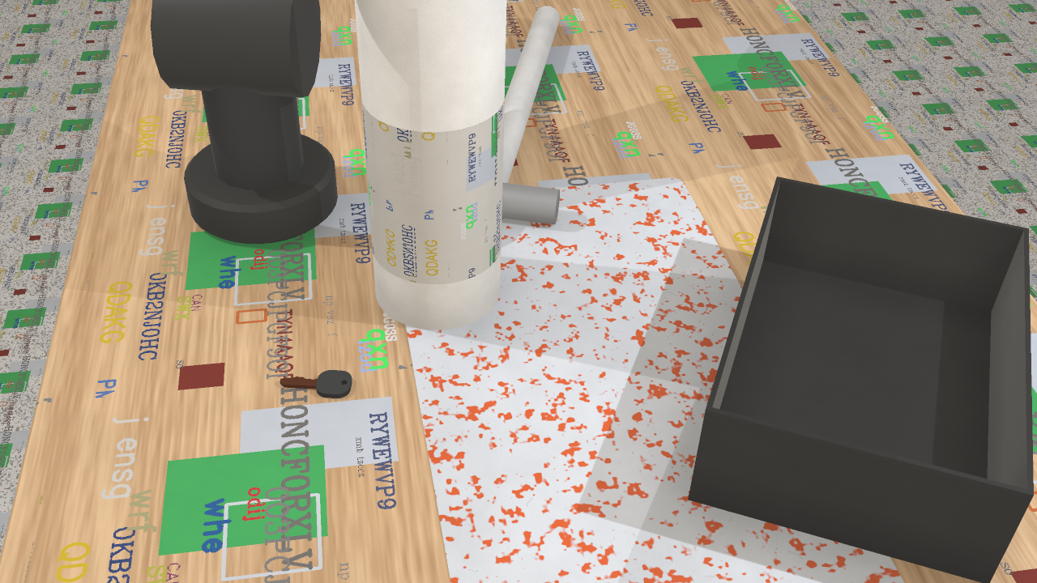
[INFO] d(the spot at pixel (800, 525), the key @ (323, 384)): 0.301 metres
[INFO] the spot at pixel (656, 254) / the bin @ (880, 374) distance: 0.184 metres
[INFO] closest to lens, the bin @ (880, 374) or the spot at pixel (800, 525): The spot at pixel (800, 525)
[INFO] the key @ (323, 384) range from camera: 0.694 metres
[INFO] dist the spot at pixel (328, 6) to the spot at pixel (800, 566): 0.767 metres
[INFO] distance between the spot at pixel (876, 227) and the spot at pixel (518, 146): 0.292 metres
